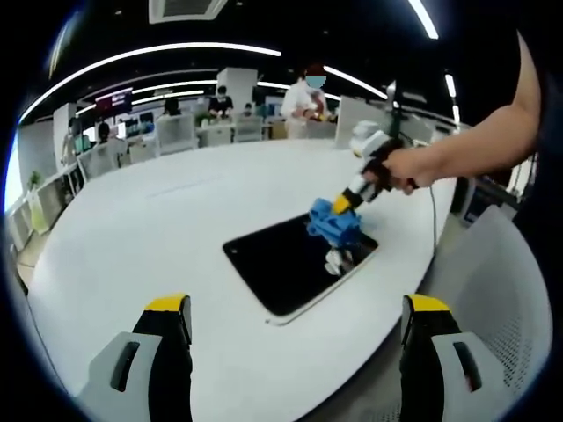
Is the surface at x=237, y=326 less than 0.3 meters away from where the picture was taken? Reply YES or NO.

YES.

Is the blue cleaning cloth at x=334, y=225 less than 0.5 meters away from where the picture was taken? Reply YES or NO.

YES.

Is the large white table at x=149, y=220 less than 0.8 meters away from where the picture was taken? Reply YES or NO.

YES.

